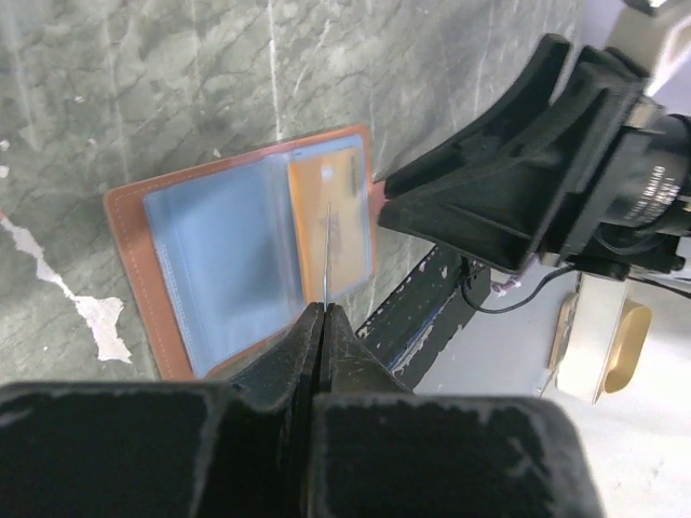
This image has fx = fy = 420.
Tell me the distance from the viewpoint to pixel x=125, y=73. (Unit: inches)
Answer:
6.3 inches
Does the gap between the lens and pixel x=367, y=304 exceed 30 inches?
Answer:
No
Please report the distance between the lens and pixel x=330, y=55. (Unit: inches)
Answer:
9.1 inches
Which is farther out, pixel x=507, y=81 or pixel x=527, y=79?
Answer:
Pixel x=507, y=81
